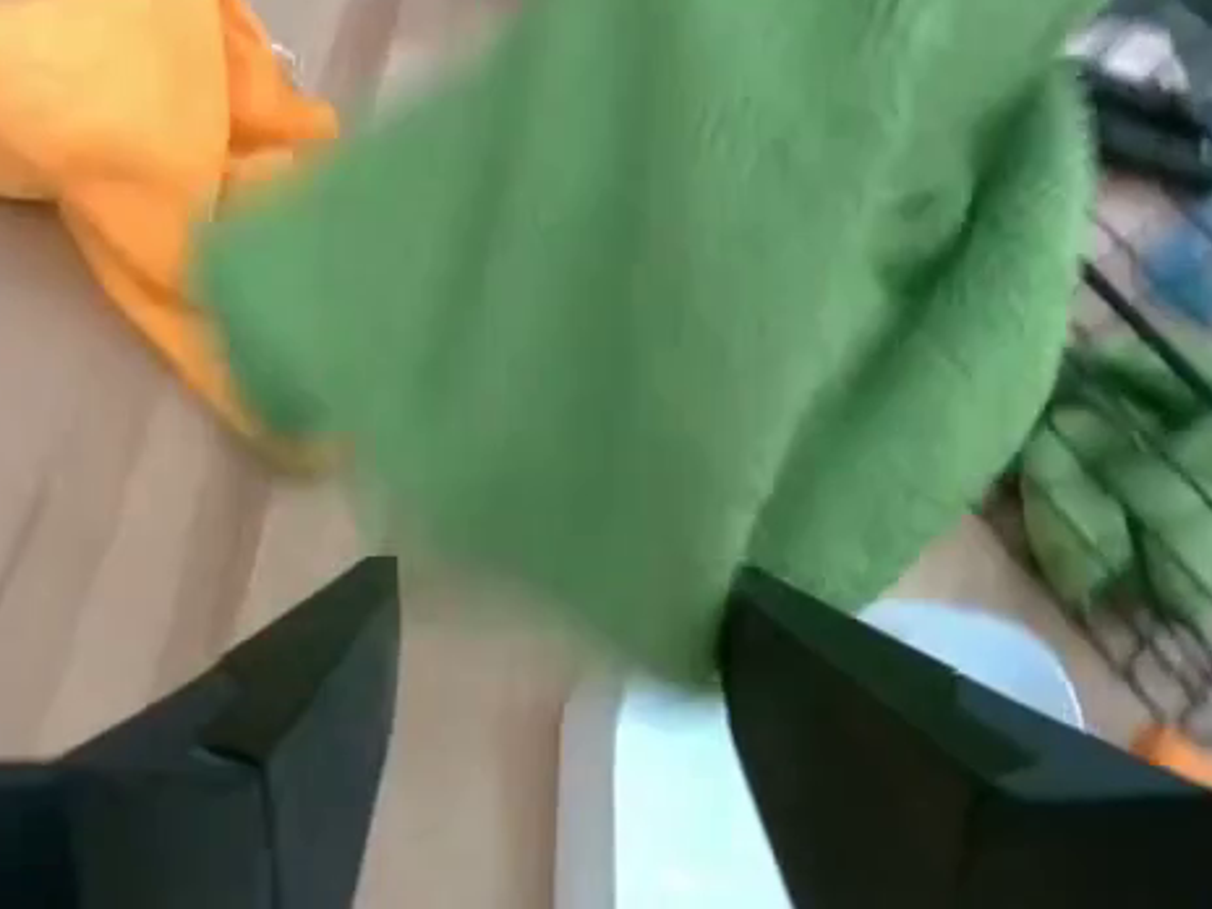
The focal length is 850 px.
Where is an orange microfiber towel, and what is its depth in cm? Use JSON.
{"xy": [129, 103], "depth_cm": 28.9}
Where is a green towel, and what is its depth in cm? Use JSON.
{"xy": [651, 296], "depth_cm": 10.3}
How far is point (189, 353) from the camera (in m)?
0.294
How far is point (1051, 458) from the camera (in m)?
0.338
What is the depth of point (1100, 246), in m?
0.475
